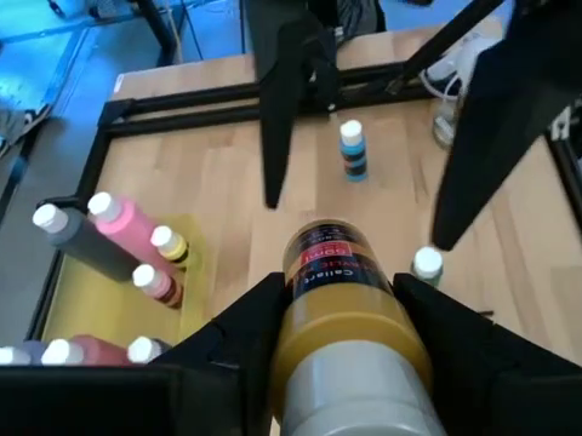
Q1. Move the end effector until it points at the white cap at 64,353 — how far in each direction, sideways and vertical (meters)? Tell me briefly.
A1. About 0.226 m left and 0.177 m down.

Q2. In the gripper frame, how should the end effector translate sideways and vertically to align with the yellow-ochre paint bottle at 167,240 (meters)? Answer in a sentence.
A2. Move the gripper 0.174 m left and 0.128 m down.

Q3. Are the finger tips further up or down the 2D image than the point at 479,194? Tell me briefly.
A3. In the 2D image, the finger tips appear further down.

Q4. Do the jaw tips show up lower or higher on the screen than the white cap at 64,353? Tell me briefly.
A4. In the photo, the jaw tips appear higher than the white cap at 64,353.

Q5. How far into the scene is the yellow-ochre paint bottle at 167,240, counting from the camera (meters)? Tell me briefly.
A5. 0.476 m, roughly.

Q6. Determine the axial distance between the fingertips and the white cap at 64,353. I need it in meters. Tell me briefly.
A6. 0.194 m or so.

